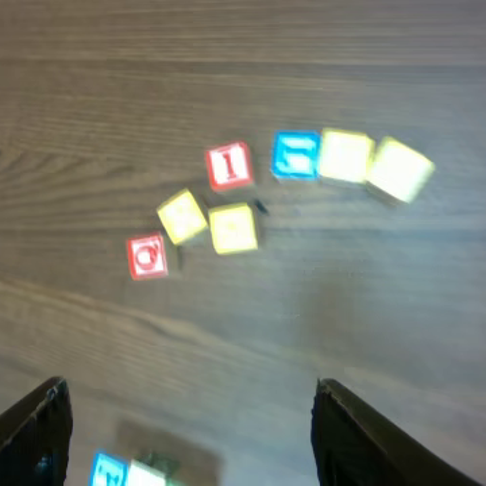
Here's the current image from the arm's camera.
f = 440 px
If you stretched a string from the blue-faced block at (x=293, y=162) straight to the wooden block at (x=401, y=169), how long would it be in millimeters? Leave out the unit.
66

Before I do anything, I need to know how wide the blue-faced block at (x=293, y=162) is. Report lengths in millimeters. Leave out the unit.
29

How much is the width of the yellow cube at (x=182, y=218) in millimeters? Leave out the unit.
28

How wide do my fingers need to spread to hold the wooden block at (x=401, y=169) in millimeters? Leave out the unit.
32

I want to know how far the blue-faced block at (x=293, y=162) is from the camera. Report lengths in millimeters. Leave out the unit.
293

